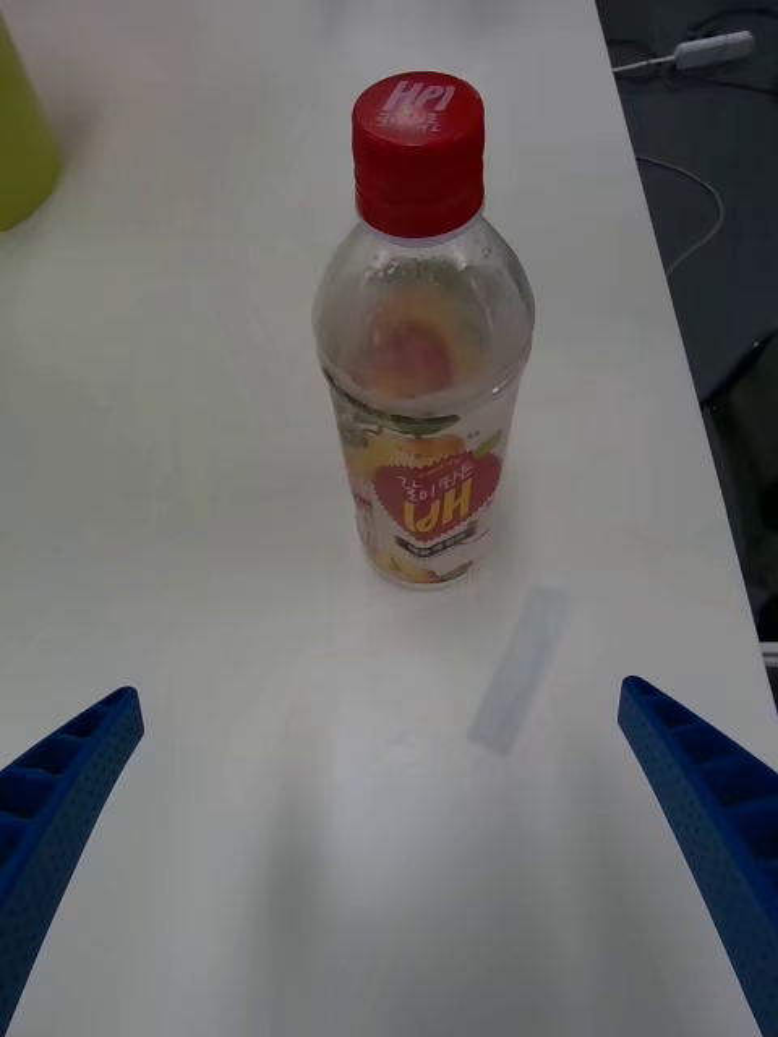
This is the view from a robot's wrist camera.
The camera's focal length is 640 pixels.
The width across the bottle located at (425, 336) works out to 6.4 centimeters.
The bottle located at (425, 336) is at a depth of 17.2 centimeters.
